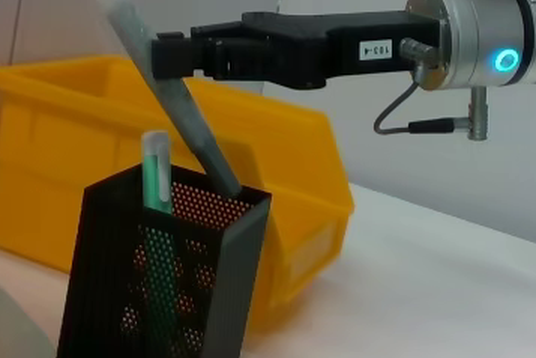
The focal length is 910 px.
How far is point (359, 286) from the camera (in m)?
0.677
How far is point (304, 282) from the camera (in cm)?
57.6
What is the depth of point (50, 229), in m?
0.590
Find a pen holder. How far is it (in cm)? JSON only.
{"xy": [159, 283], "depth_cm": 42.3}
